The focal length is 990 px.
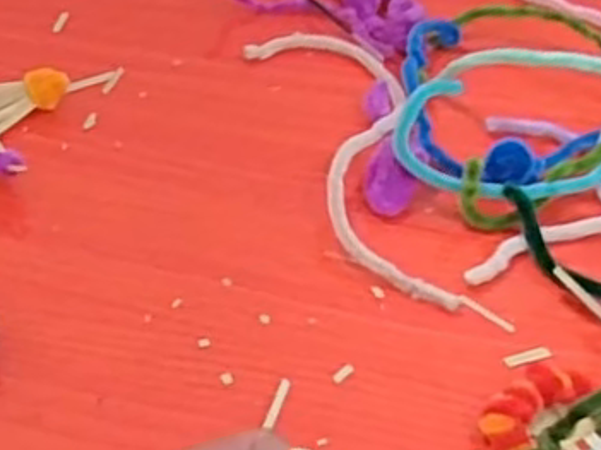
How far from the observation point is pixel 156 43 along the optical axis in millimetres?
528

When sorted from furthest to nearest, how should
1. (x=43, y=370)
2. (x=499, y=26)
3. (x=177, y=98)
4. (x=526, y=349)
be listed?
(x=499, y=26), (x=177, y=98), (x=526, y=349), (x=43, y=370)

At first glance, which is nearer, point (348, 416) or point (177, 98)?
point (348, 416)

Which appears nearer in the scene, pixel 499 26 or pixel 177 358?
pixel 177 358

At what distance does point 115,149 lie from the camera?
46.3 centimetres

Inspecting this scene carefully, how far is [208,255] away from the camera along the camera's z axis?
0.426m

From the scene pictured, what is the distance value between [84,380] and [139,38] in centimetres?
22.6

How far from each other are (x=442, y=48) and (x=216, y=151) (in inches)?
5.83

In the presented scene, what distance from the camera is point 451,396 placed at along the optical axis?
394 mm

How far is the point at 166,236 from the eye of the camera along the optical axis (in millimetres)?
429

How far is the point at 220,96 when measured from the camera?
0.507 metres

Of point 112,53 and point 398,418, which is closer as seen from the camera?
point 398,418

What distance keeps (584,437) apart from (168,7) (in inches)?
12.29

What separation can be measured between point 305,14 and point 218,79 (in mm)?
75

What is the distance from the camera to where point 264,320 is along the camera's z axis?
404 millimetres

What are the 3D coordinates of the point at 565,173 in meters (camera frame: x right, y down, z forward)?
(0.117, -0.023, 0.477)

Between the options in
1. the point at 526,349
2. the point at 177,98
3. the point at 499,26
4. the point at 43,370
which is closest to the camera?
the point at 43,370

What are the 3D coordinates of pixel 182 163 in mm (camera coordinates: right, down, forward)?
(-56, -29, 467)

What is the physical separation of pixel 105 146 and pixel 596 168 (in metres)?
0.222

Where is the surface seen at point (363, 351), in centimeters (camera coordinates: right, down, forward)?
(2.4, 5.0, 40.3)

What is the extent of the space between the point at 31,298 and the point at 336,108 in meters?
0.195

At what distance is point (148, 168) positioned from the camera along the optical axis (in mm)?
458

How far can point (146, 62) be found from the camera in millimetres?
513
